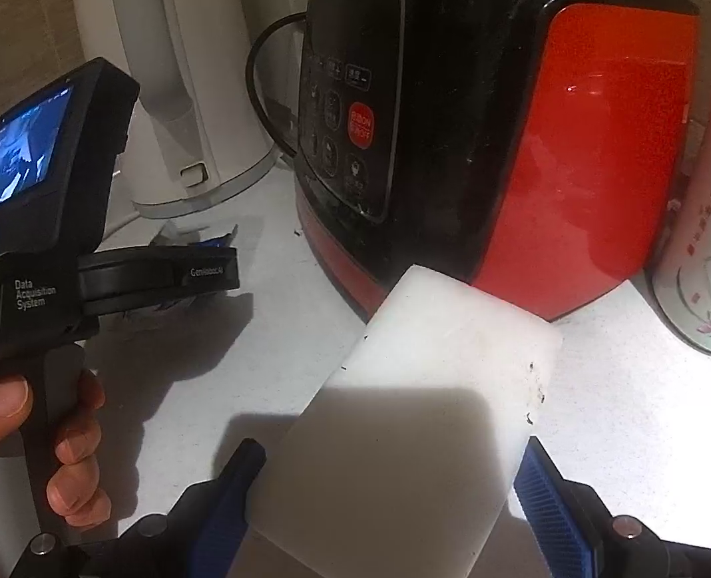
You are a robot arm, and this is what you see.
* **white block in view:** yep
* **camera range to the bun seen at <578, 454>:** not in the image
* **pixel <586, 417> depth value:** 15.7 centimeters
